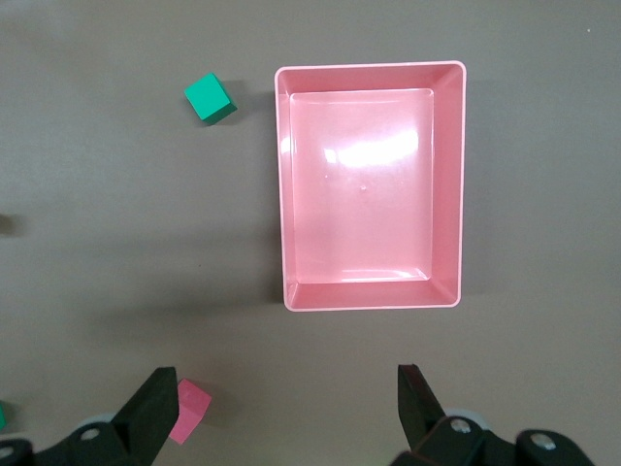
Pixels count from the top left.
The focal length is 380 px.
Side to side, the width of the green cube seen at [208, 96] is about 4.9 centimeters.
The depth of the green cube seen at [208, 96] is 52.4 centimeters.
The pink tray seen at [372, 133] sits 57.3 centimeters from the camera.
